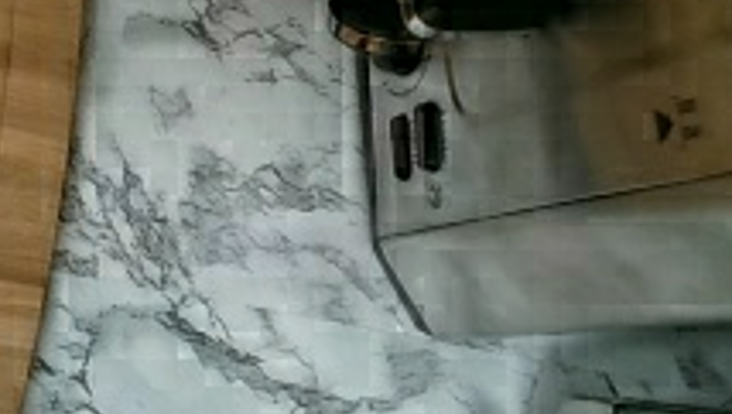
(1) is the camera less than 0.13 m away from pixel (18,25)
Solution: No.
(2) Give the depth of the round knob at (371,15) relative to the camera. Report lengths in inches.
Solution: 9.7 in or so.
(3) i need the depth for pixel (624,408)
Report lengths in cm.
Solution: Maybe 25.9 cm.
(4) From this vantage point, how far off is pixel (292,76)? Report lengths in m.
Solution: It's about 0.302 m away.
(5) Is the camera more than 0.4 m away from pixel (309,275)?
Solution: No.
